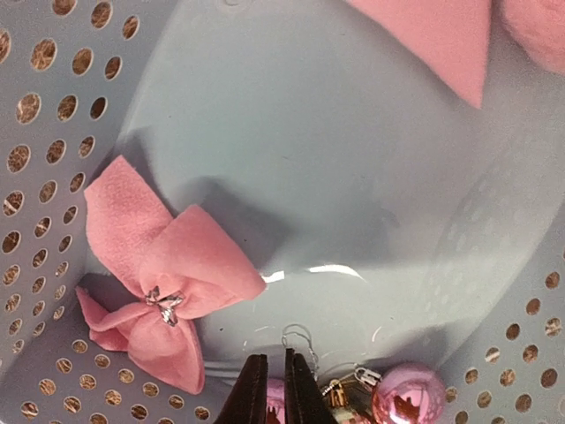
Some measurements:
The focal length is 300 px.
If you pan a magnifier upward starting at the photo's bottom edge, which of the pink bauble at (409, 397) or the pink felt bow at (183, 255) does it pass over first?
the pink bauble
Which side of the pink felt bow at (183, 255), left or right from the camera's view, can a gripper come in from sideways with no risk of bumping the pink bauble at (409, 397)?
left
If this photo were flipped top-to-bottom, on which side of centre would the pink bauble at (409, 397) be: right or left?
right
After applying np.flipud to the image, which would appear higher, the pink bauble at (409, 397) or the pink felt bow at (183, 255)?
the pink bauble
If this picture were projected onto a screen, which side would the pink felt bow at (183, 255) be on for the audience in front: left or right?
left
